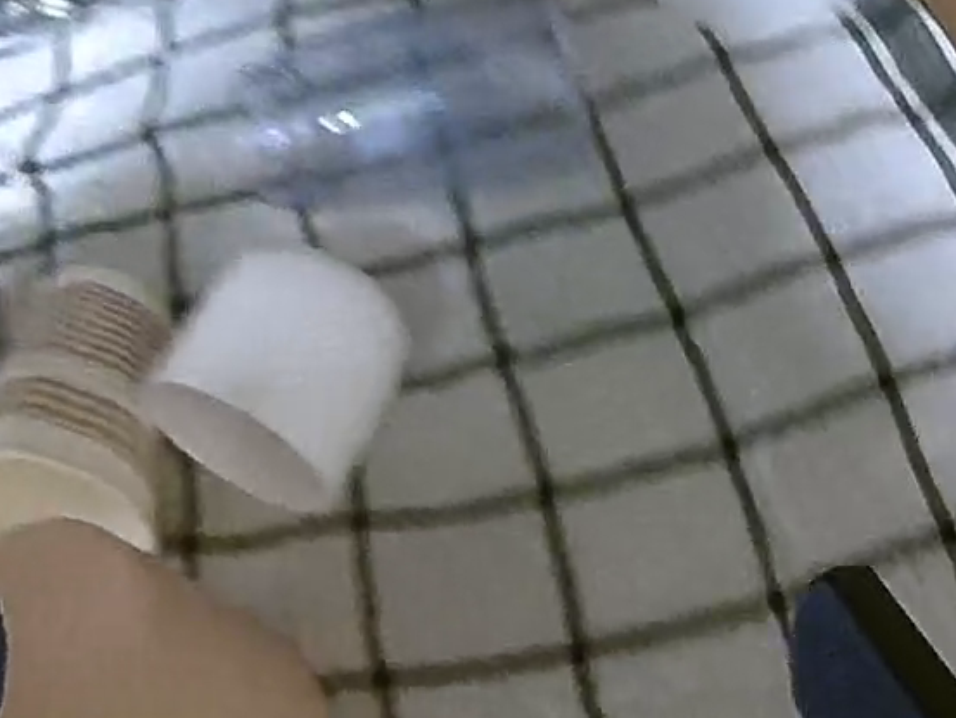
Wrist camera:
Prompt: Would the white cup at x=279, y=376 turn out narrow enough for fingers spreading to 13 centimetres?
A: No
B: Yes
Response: B

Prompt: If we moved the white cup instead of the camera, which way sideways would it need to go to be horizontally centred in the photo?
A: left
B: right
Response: B

